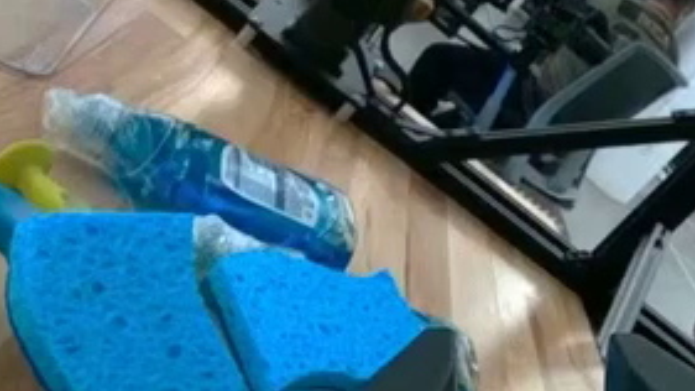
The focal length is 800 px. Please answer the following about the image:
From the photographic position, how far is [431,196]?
0.81 metres

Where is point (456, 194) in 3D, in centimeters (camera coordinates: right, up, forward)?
(11.9, 0.1, 85.7)

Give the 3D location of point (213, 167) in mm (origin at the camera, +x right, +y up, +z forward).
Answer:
(-68, 15, 439)

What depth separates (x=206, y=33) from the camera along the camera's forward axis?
2.509 ft

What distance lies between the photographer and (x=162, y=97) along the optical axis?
0.60m

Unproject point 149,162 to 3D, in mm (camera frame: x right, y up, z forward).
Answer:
(-98, 16, 428)

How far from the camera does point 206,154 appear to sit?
17.36 inches

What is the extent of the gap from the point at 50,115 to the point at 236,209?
0.318 feet

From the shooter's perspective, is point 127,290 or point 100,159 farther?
point 100,159

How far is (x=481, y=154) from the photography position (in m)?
0.83

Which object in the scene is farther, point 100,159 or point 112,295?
point 100,159

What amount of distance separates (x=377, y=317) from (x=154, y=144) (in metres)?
0.15

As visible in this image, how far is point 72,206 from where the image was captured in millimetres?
388

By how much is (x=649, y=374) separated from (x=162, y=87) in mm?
561

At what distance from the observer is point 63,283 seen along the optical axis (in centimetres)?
26.9

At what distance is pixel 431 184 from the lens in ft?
2.79

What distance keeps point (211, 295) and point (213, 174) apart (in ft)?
0.37

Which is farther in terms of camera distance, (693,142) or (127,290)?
(693,142)

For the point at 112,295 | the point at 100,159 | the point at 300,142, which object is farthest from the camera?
the point at 300,142

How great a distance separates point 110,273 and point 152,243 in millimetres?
22

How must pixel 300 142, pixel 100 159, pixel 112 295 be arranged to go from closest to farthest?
pixel 112 295 < pixel 100 159 < pixel 300 142

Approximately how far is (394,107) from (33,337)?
62.5 centimetres

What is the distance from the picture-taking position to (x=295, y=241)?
447 millimetres
